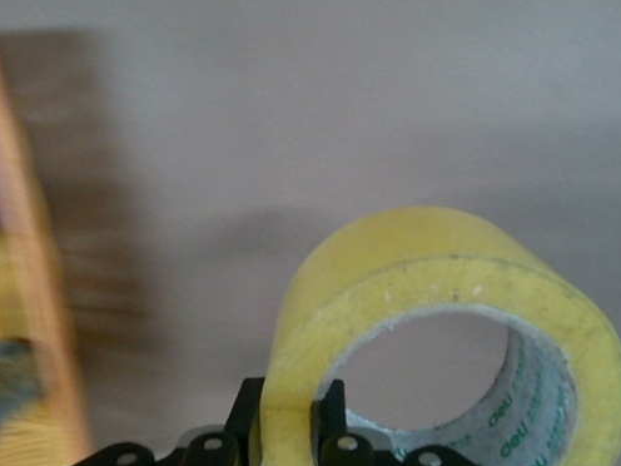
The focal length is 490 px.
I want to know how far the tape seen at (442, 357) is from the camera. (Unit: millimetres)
334 millimetres
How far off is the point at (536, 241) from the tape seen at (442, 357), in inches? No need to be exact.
4 inches
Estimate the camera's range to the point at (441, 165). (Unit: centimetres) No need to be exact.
31 centimetres
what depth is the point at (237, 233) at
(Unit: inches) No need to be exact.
12 inches
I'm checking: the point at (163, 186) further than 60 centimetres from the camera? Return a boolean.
False
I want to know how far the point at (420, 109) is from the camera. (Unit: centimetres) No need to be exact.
30 centimetres
